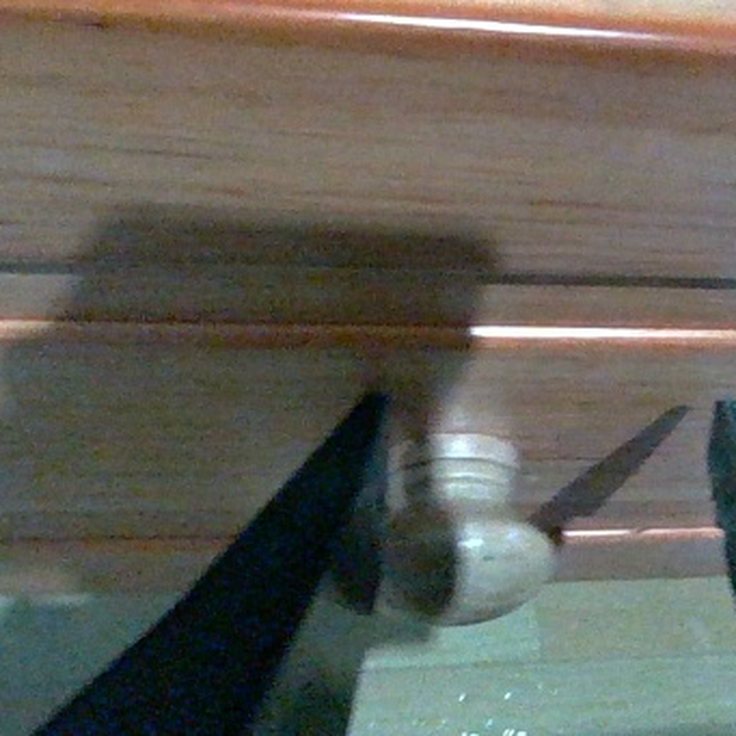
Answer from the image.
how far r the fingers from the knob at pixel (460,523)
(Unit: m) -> approximately 0.016 metres
